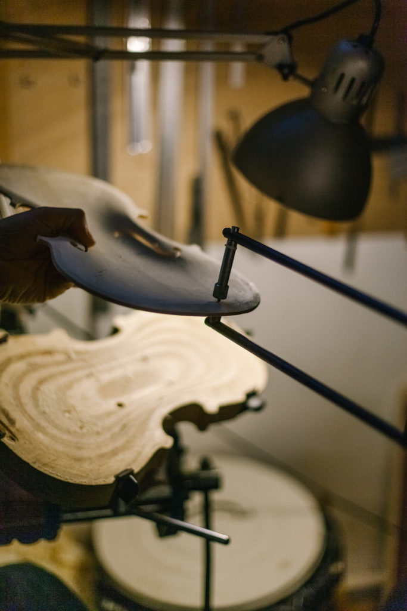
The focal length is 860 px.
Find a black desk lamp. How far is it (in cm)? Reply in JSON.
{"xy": [319, 139], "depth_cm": 94.8}
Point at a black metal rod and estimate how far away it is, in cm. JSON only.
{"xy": [183, 526], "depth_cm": 89.0}
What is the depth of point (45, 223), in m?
0.849
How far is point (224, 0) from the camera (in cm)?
126.7
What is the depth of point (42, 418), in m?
0.900
